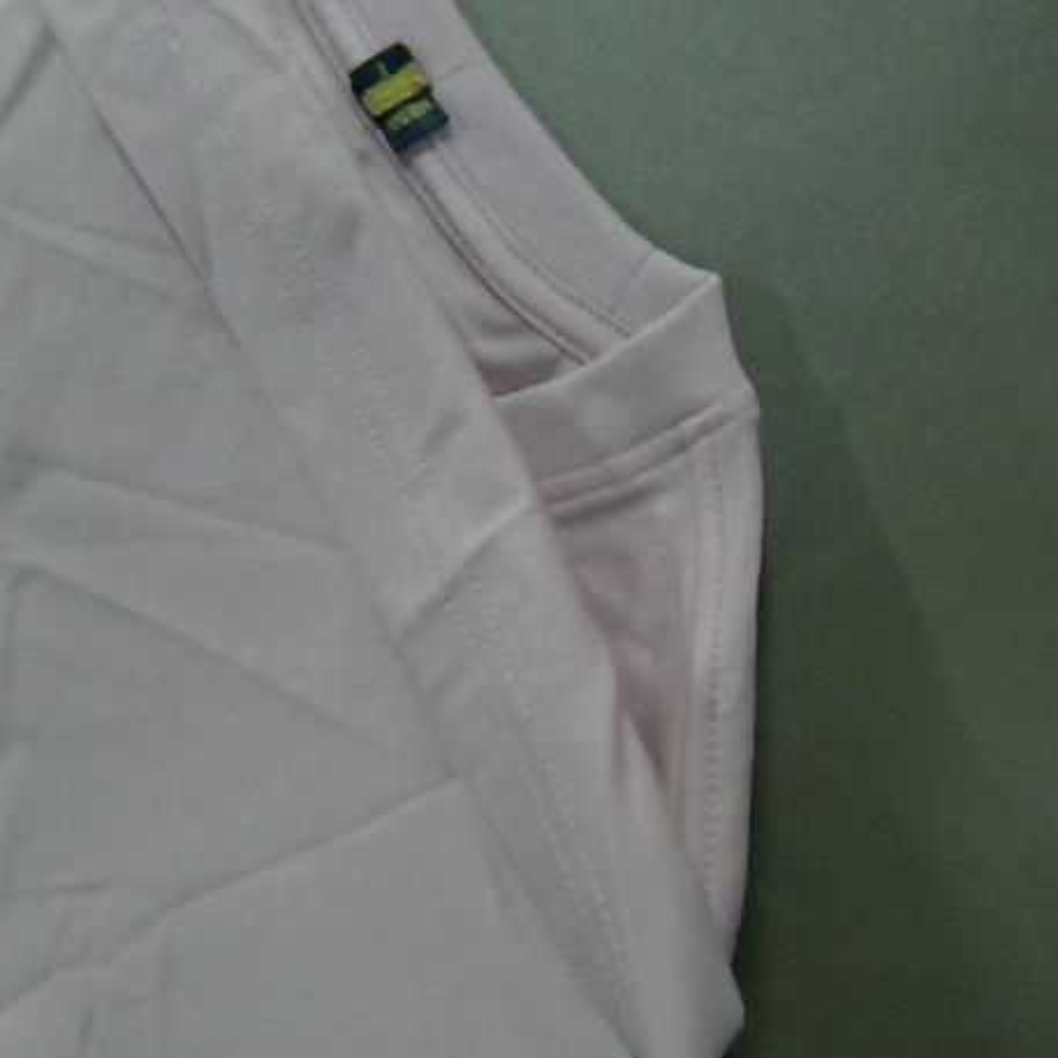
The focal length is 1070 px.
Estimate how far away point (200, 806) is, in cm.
19.7
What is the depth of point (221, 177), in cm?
19.1
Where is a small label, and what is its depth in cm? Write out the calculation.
Location: (397, 96)
Endpoints: (373, 55), (424, 141)
Apparent size = sqrt((424 - 373)**2 + (141 - 55)**2) = 100 px
Physical size ~ 1.8 cm
Distance from the camera = focal length * physical size / apparent size = 1070 * 1.8 / 100 = 19.3 cm
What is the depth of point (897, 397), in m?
0.183
